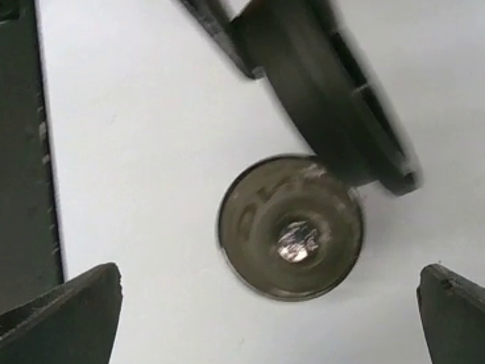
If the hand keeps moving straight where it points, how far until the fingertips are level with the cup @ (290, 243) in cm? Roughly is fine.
10 cm
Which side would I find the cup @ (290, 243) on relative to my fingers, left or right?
right
